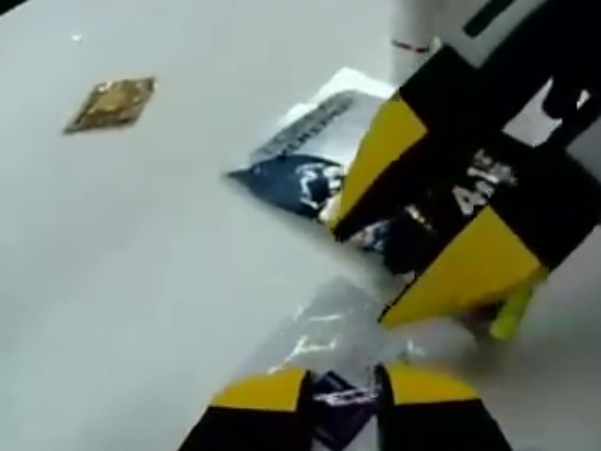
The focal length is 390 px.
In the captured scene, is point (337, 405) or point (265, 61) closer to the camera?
point (337, 405)

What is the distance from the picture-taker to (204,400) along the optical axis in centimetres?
12.7

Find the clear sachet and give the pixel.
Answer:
[339,366]

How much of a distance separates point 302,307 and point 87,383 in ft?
0.303

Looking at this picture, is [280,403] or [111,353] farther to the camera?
[111,353]

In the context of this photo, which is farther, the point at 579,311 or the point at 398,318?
the point at 579,311

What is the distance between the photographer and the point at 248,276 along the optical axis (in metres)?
0.159

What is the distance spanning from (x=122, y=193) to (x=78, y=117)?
0.110 meters

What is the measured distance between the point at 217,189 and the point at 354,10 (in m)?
0.262

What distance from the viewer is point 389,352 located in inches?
5.26

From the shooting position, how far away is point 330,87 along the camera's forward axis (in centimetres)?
24.3

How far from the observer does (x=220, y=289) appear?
0.156 meters

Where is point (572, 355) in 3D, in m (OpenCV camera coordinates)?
(0.104, 0.054, 0.120)

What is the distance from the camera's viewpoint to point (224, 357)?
5.40 inches

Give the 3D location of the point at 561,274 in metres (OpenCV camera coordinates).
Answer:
(0.113, 0.024, 0.143)

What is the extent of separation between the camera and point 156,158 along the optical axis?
0.702ft

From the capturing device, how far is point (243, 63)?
0.915ft

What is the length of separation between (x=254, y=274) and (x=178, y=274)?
3.3 cm
